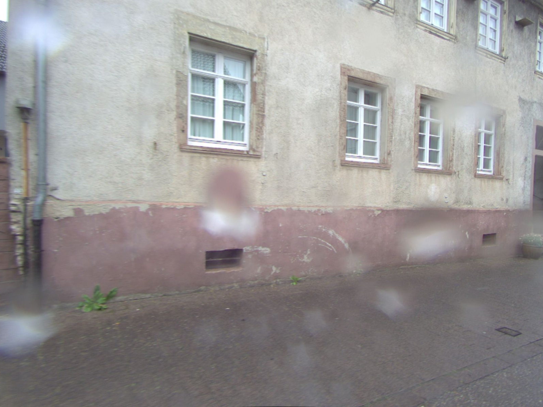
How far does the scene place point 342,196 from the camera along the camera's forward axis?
6.04 metres

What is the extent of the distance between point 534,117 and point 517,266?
15.4ft

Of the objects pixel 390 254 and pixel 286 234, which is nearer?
pixel 286 234

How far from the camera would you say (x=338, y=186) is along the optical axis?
5.99 metres

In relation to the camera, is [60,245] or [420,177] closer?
[60,245]

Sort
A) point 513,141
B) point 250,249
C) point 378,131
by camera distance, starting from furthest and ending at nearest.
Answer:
point 513,141
point 378,131
point 250,249

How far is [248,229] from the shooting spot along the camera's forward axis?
201 inches

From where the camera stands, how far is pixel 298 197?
5594mm

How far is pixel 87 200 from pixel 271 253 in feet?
8.69

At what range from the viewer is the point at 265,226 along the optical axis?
5237mm

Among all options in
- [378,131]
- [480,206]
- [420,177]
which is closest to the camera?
[378,131]

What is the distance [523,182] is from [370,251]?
6.05m

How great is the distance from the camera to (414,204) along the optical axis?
699cm

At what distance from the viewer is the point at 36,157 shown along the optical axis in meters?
3.86

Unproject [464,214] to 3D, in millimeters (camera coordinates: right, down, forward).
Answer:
(4515, 245, 7692)

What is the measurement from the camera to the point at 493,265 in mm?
7271

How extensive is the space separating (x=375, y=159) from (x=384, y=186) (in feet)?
1.81

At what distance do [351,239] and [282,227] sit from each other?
150 cm

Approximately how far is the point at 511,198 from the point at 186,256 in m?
8.74

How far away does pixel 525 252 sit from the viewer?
28.1ft

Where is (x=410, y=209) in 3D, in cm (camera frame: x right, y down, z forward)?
(288, 11, 684)

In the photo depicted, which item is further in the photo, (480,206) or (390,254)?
(480,206)

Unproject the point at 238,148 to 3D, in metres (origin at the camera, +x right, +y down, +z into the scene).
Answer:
(-0.52, -0.82, 5.26)
